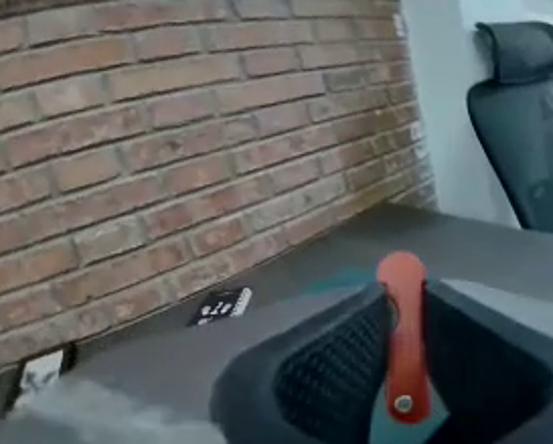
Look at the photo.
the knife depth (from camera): 0.110 metres
